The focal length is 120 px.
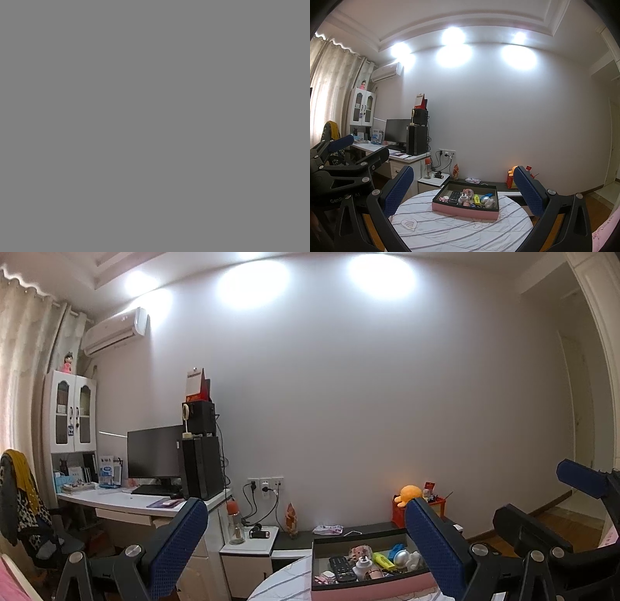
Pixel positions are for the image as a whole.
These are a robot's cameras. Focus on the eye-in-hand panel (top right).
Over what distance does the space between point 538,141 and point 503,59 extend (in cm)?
131.3

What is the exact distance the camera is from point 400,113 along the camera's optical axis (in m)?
1.81

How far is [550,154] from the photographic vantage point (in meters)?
1.36

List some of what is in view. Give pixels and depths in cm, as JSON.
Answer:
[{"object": "round desk", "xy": [457, 231], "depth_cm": 31.4}, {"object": "black remote", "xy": [454, 196], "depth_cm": 53.0}, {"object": "white bottle", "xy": [464, 198], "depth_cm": 48.3}, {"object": "silver egg", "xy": [484, 199], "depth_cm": 48.8}, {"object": "pink tray", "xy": [465, 210], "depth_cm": 40.6}]

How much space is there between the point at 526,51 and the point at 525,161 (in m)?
1.75

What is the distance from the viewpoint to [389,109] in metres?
1.87

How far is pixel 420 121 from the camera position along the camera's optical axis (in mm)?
1440

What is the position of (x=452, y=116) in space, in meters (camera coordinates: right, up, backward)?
(-0.134, 0.229, -1.631)

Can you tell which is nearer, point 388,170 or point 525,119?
point 525,119

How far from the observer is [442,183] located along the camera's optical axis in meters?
1.33

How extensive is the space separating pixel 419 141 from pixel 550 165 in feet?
6.13

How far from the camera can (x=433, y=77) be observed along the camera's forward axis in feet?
5.60

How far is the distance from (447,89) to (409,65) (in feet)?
3.35

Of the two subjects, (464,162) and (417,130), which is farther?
(464,162)

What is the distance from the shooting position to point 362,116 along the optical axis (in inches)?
66.91

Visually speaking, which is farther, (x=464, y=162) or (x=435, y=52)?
(x=435, y=52)

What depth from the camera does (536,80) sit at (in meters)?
1.41

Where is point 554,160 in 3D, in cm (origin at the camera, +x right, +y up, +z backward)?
(134.0, -39.7, -134.5)
